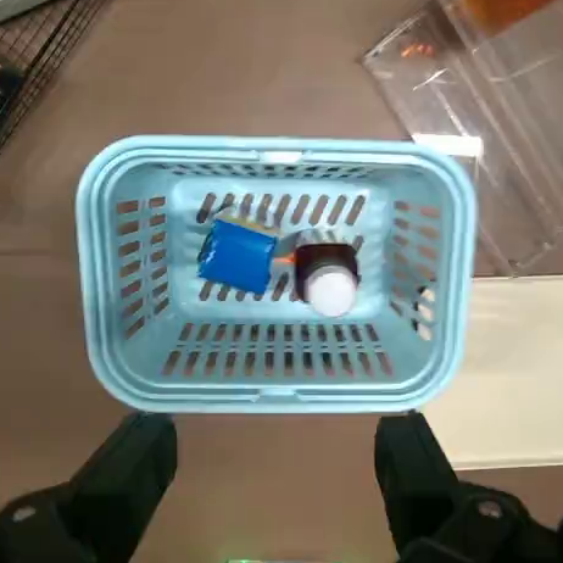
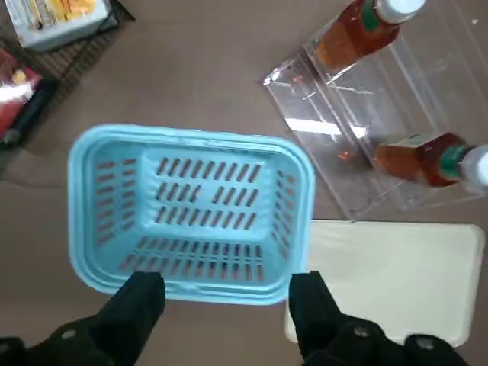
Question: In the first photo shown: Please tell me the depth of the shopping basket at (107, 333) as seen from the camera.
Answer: 39.8cm

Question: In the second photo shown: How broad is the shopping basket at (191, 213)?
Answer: 32.3cm

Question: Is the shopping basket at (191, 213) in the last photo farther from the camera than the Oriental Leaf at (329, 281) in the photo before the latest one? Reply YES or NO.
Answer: YES

